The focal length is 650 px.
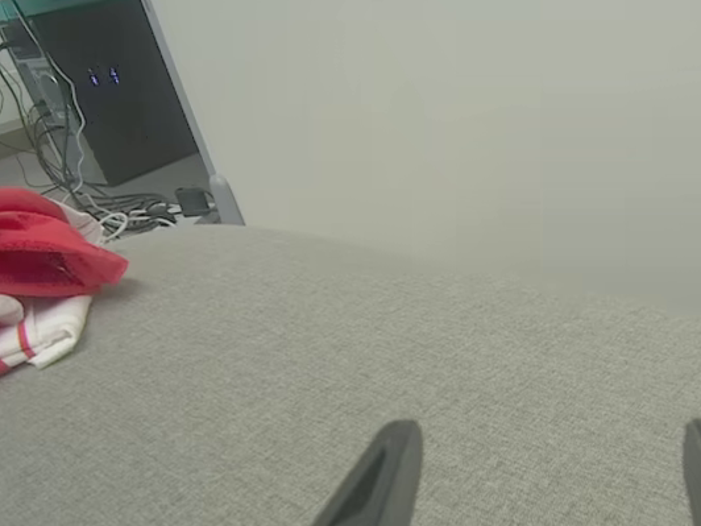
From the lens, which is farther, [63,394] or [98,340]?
[98,340]

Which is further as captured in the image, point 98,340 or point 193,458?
point 98,340

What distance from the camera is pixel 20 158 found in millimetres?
2989

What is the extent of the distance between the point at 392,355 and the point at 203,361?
0.09 m

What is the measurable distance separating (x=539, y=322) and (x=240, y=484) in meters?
0.15

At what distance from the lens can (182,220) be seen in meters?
1.73

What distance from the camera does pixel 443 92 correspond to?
0.74m

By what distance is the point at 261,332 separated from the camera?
1.123 feet

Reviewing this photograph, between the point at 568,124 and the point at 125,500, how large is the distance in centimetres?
53.1

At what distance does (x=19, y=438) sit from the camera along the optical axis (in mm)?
298

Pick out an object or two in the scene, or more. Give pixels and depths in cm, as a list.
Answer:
- dark computer tower (107,81): 222.4 cm

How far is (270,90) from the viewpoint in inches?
37.98

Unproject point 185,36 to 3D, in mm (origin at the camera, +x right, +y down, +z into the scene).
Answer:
(-213, -303, 1050)

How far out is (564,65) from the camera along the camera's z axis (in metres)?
0.61

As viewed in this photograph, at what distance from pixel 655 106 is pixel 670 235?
12.1cm

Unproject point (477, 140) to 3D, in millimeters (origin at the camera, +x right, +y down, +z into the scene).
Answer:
(136, -133, 728)

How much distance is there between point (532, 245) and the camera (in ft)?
2.39

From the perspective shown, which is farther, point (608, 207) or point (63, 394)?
point (608, 207)
